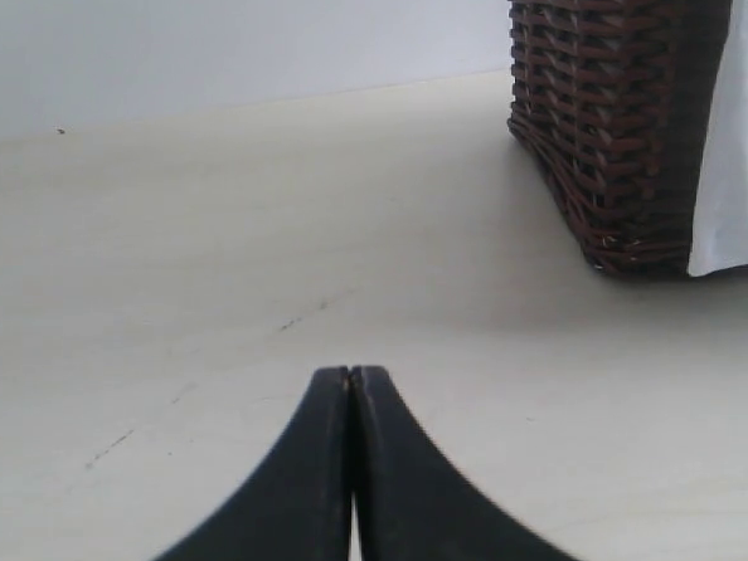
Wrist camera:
The off-center distance of the basket at pixel [610, 113] from the gripper centerline is 14.7cm to the right.
For the jaws to point directly at the basket at pixel [610, 113], the camera frame direction is up.
Ignoring sideways offset, the basket at pixel [610, 113] is ahead of the fingertips along the gripper's pointing direction by 25.1cm.
